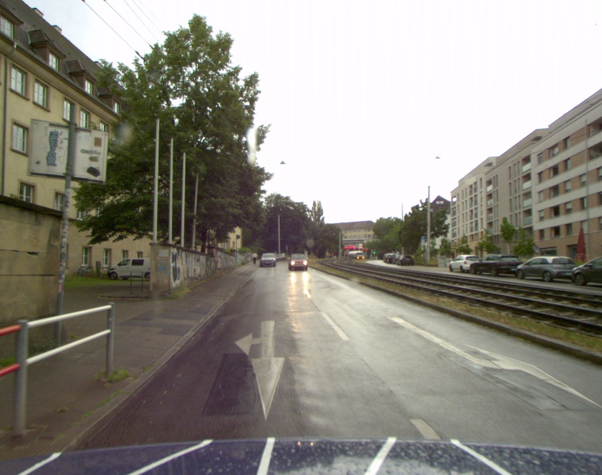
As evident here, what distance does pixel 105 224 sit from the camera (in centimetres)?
1868

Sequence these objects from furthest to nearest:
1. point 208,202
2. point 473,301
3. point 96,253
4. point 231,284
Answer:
1. point 96,253
2. point 208,202
3. point 231,284
4. point 473,301

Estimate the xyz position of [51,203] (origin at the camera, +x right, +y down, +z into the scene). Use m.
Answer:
(-18.50, -2.48, 25.14)

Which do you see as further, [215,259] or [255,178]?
[255,178]

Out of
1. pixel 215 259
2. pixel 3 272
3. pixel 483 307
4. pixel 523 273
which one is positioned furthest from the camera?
pixel 523 273

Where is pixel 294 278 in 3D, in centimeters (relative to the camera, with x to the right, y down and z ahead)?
(-48, 259, 2204)

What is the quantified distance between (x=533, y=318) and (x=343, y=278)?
519 inches

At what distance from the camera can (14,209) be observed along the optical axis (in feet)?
15.7

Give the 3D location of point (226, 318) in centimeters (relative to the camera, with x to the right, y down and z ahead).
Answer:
(-203, 218, 932)

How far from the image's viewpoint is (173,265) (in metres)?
12.2

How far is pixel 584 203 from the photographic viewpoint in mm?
48280

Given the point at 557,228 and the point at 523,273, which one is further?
the point at 557,228

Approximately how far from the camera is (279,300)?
41.2 ft

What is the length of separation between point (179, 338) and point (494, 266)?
83.9 ft

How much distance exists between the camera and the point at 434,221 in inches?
1984

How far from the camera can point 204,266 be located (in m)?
17.9

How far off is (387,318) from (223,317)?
4.29 meters

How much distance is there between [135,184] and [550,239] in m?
57.6

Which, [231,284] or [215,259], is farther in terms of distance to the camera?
[215,259]

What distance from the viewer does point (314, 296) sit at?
13.7 meters

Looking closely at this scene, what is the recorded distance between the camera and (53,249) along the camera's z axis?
17.4 feet

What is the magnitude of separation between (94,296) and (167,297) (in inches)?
193

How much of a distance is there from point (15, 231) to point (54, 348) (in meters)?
1.84
